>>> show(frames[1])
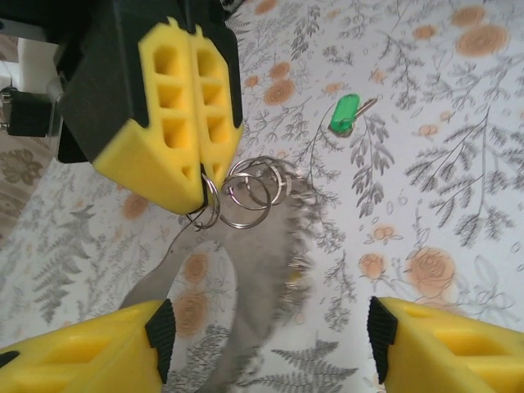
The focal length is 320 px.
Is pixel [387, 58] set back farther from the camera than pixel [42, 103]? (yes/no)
Yes.
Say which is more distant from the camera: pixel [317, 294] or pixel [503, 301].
Pixel [317, 294] sits farther back.
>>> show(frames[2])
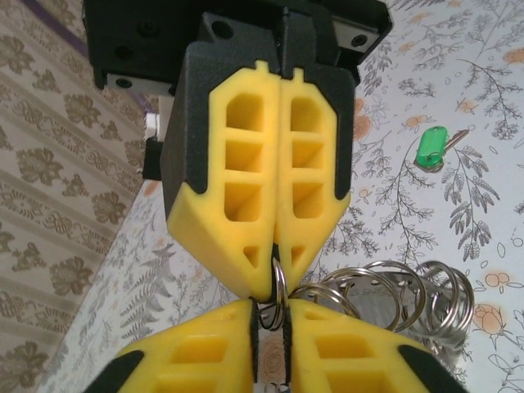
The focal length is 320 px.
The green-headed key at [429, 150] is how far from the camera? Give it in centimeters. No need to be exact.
Around 29 cm.
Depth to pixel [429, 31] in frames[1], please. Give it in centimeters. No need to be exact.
The depth is 32 cm.
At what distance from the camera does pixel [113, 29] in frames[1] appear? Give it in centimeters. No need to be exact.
I'd say 9 cm.
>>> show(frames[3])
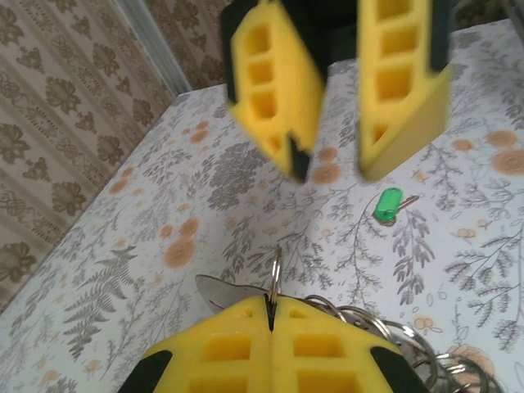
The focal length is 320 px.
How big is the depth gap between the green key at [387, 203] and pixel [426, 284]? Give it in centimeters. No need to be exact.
My estimate is 7 cm.
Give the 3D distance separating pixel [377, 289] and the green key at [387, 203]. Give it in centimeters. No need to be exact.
Around 10 cm.
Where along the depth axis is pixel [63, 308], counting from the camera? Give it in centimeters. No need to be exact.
Close to 43 cm.
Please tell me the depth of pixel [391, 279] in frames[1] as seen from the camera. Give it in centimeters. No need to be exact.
22 cm from the camera.
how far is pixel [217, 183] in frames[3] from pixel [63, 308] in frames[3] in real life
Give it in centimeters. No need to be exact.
I'd say 27 cm.
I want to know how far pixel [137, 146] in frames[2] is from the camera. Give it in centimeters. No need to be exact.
70 cm.
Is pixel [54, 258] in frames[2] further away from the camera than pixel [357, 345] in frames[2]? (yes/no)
Yes.
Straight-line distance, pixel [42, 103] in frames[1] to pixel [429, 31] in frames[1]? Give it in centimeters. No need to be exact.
35 cm or so.
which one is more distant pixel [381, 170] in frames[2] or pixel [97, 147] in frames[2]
It would be pixel [97, 147] in frames[2].
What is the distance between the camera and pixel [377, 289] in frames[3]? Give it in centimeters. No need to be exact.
About 29 cm.
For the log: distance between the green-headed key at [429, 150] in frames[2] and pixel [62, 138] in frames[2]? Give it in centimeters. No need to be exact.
Straight line: 60 cm.
